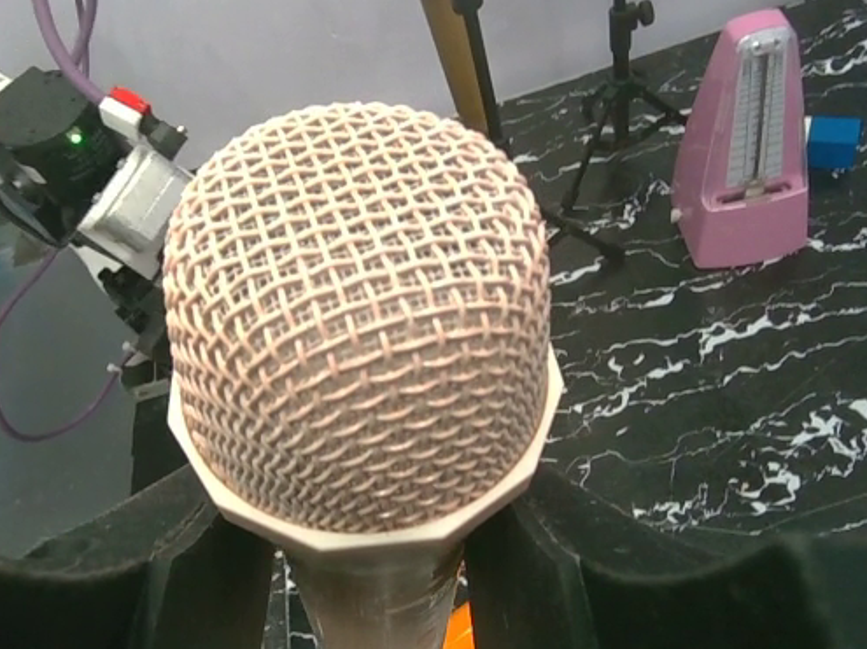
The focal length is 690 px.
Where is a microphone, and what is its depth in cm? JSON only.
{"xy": [366, 387], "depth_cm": 6.0}
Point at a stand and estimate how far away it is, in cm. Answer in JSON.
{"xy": [608, 104], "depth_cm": 65.9}
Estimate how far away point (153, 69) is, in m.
0.80
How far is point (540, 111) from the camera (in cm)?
79.8
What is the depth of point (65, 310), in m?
0.85
